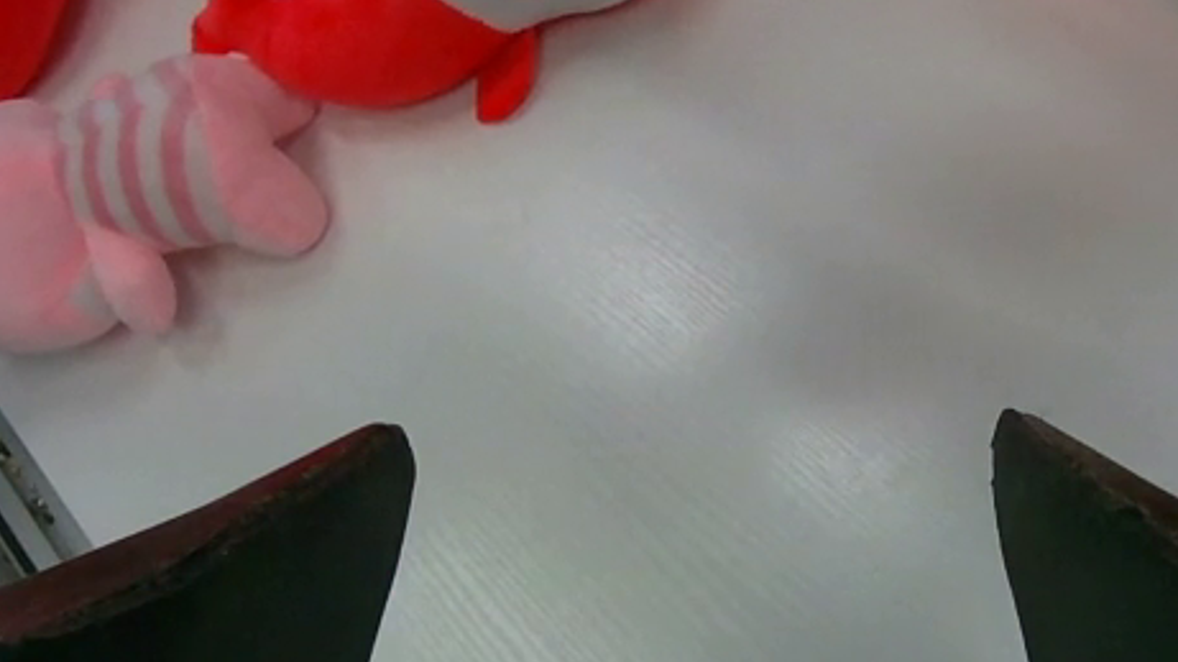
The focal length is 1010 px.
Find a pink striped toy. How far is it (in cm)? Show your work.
Pixel: (49, 215)
Opposite edges: (92, 96), (126, 326)
Apparent size = √((126 - 92)² + (326 - 96)²) = 232 px
True size ≈ 9.6 cm
Distance = focal length × true size / apparent size = 1010 × 9.6 / 232 = 41.8 cm
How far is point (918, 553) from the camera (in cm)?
34.2
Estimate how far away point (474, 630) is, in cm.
37.1
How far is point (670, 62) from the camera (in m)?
0.44
